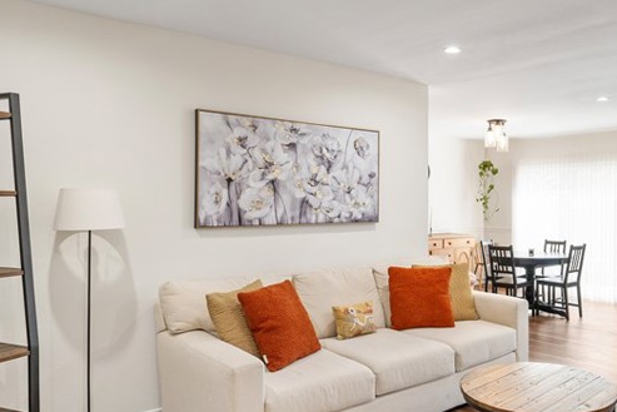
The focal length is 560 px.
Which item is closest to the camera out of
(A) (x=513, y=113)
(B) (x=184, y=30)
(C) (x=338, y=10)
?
(C) (x=338, y=10)

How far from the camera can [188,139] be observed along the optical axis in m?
3.81

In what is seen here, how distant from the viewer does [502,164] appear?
8.77m

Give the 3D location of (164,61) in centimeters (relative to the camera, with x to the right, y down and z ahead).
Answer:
(-86, -91, 372)

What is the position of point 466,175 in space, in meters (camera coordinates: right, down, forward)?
(2.57, -0.49, 8.65)

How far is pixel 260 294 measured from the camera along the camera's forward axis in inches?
132

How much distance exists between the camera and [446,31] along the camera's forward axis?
3.38m

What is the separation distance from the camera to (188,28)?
12.0ft

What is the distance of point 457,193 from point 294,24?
5.72 m

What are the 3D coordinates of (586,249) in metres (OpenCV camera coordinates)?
(4.05, 0.64, 7.50)

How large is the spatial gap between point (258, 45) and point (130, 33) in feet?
2.64

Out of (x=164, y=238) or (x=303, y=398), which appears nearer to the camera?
(x=303, y=398)

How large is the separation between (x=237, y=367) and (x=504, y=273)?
4737 millimetres

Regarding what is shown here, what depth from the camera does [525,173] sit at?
8.47 meters

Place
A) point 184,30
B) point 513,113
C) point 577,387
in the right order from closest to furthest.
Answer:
1. point 577,387
2. point 184,30
3. point 513,113

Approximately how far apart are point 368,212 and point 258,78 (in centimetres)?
137

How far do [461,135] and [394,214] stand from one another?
13.0ft

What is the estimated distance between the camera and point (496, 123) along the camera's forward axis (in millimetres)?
6116

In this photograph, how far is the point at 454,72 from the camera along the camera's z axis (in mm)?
4394

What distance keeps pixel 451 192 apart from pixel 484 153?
1025mm

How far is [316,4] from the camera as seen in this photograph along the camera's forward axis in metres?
3.06

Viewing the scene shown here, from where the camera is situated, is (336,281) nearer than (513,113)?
Yes
